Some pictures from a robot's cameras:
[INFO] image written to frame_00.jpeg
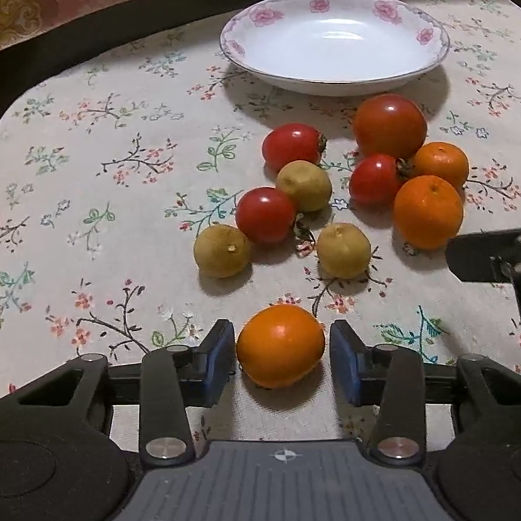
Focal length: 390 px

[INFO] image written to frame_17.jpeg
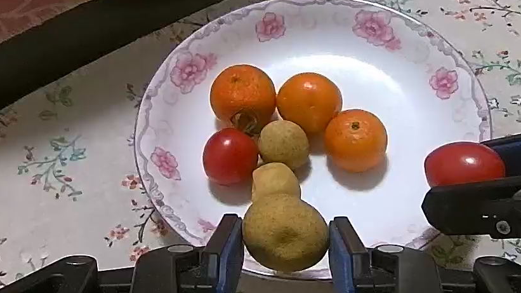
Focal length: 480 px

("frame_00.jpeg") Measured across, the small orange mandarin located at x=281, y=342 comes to 3.4 cm.
